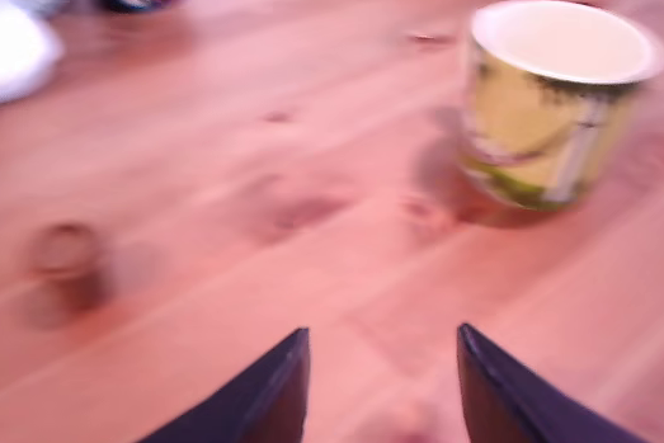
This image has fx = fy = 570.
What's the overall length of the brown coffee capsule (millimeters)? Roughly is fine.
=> I make the brown coffee capsule about 36 millimeters.
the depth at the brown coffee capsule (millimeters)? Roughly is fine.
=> The depth is 225 millimeters.
